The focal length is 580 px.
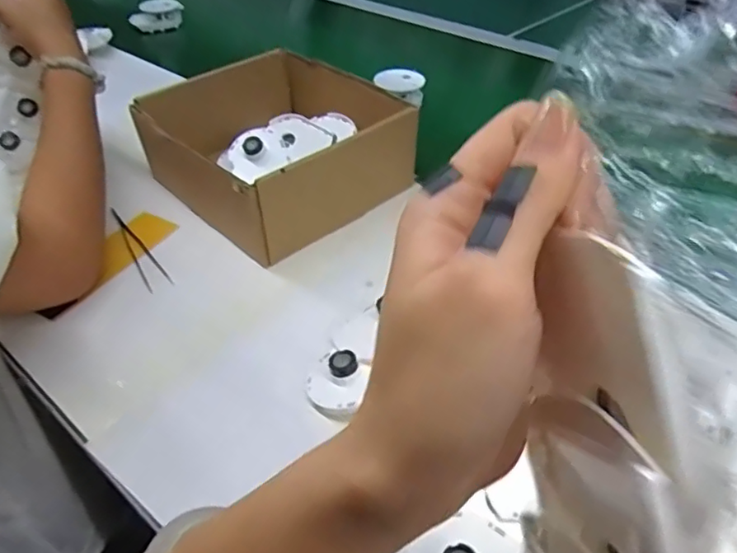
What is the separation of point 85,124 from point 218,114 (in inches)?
6.89

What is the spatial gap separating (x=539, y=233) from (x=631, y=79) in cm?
4.0

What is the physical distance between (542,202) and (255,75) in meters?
0.586

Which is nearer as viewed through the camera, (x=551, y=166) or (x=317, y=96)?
(x=551, y=166)

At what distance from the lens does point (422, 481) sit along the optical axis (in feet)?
0.470

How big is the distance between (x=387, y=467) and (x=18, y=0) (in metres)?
0.595

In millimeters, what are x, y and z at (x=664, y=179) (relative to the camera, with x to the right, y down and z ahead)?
(65, -22, 128)

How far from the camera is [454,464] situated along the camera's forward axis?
14.0 cm

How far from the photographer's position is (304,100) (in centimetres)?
67.4

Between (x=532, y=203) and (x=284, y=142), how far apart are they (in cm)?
49.5

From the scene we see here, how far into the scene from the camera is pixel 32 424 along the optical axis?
1.623 feet

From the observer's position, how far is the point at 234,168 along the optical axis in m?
0.589

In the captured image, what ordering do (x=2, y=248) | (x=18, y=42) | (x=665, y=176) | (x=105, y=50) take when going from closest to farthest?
(x=665, y=176) < (x=2, y=248) < (x=18, y=42) < (x=105, y=50)

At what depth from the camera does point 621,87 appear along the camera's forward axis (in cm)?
13.3

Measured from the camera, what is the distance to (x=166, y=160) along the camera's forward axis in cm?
56.7

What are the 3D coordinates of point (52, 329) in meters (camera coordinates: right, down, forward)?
(-0.248, 0.041, 0.460)

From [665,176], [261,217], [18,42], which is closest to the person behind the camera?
[665,176]

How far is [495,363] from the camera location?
0.129 metres

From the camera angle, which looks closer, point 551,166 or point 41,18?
point 551,166

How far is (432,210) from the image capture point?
0.150m

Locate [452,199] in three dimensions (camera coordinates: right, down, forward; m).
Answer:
(0.022, -0.020, 0.149)

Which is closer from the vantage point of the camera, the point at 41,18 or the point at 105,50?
the point at 41,18

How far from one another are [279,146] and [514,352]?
50.4 cm
